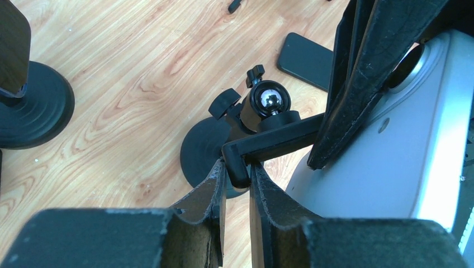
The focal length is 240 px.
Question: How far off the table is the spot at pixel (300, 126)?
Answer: 0.215m

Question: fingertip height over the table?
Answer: 0.183m

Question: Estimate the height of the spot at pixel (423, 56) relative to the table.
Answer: 0.280m

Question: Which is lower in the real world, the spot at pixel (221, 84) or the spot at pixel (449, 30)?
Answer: The spot at pixel (221, 84)

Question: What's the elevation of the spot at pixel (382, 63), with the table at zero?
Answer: 0.272m

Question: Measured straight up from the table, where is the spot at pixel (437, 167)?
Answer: 0.289m

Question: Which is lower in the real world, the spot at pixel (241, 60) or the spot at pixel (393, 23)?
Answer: The spot at pixel (241, 60)

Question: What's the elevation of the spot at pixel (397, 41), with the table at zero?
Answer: 0.278m

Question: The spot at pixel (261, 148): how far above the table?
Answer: 0.211m

